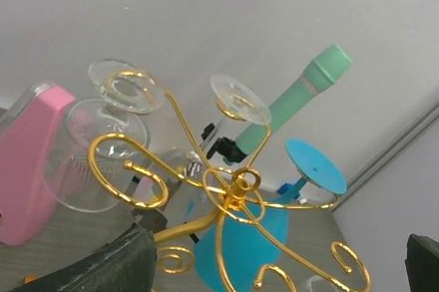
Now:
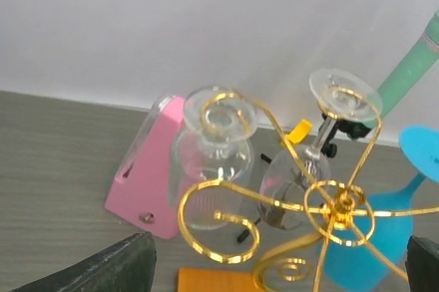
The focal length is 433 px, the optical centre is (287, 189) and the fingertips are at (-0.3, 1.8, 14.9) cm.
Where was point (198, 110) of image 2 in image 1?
[103, 77]
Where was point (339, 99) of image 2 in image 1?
[236, 103]
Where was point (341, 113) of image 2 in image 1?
[238, 112]
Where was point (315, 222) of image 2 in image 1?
[213, 199]
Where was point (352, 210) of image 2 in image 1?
[246, 194]
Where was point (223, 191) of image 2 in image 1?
[128, 150]
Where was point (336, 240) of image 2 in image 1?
[232, 215]
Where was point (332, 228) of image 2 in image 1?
[227, 208]
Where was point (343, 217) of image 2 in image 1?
[238, 199]
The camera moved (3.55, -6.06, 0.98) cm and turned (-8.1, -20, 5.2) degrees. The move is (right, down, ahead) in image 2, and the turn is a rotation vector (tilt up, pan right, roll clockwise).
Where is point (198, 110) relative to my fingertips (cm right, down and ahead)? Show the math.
Match in image 1: (103, 77)
Lens distortion: small
Without the rotation = (103, 77) rotated by (8.1, 20, -5.2) degrees = (249, 31)
Shift in y = 31 - 110 = -79 px
Pixels from centre = 31 - 189 = -158 px
Depth = (focal length × move down - pixels from centre × move ahead) / shift = (433 × (-6.06) - (-158) × 0.98) / (-79) = (-2623.98 - (-154.84)) / (-79) = -2469.14 / (-79) = 31.3 cm
Right of the camera = (x - centre x) × depth / focal length = (198 - 287) × 31.3 / 433 = -6.4 cm
Down from the camera = (y - centre y) × depth / focal length = (110 - 189) × 31.3 / 433 = -5.7 cm
From the fingertips = (right, down, depth) - fingertips = (-6.4, -5.7, 31.3) - (-0.3, 1.8, 14.9) = (-6.1, -7.5, 16.4) cm
Would the fingertips close on that exact spot? no
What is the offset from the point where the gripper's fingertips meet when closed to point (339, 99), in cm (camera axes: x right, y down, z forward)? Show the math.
Match in image 1: (236, 103)
Lens distortion: small
Without the rotation = (236, 103) rotated by (8.1, 20, -5.2) degrees = (379, 33)
Shift in y = 33 - 99 = -66 px
Pixels from centre = 33 - 189 = -156 px
Depth = (focal length × move down - pixels from centre × move ahead) / shift = (433 × (-6.06) - (-156) × 0.98) / (-66) = (-2623.98 - (-152.88)) / (-66) = -2471.1 / (-66) = 37.4 cm
Right of the camera ≈ 4.6 cm
Down from the camera ≈ -7.9 cm
From the fingertips = (right, down, depth) - fingertips = (4.6, -7.9, 37.4) - (-0.3, 1.8, 14.9) = (4.9, -9.7, 22.5) cm
Would the fingertips close on that exact spot? no
